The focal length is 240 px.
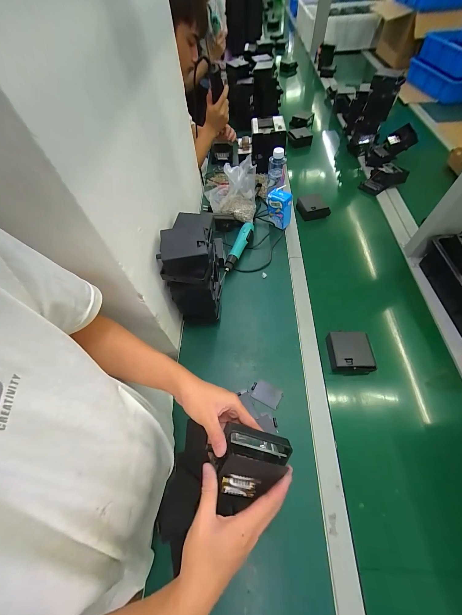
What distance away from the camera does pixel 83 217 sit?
27.5 cm

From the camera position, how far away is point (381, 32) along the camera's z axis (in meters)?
1.78

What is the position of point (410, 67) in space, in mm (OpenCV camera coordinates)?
(1217, -1634, 1607)

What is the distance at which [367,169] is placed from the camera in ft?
3.34

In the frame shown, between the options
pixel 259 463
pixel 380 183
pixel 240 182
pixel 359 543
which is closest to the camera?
pixel 259 463

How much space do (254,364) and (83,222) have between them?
0.44 metres

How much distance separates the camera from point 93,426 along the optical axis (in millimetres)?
266

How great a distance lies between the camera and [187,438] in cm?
49.6

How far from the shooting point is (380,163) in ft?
3.13

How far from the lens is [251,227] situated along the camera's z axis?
2.530ft

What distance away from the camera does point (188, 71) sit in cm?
90.1

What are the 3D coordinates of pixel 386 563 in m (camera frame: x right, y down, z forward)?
(0.257, 0.423, 0.397)

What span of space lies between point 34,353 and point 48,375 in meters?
0.03

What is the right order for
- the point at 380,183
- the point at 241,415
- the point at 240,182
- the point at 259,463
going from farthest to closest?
1. the point at 380,183
2. the point at 240,182
3. the point at 241,415
4. the point at 259,463

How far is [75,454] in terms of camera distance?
0.768 ft

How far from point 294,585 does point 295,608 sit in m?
0.02

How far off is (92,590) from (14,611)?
0.304 feet

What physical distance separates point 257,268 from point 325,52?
244.0 centimetres

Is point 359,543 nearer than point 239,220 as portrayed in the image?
Yes

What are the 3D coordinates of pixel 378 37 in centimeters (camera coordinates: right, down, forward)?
(112.3, -206.3, 180.4)

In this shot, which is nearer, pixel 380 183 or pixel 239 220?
pixel 239 220

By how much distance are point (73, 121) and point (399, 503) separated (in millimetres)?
965

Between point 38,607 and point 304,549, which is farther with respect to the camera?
point 304,549
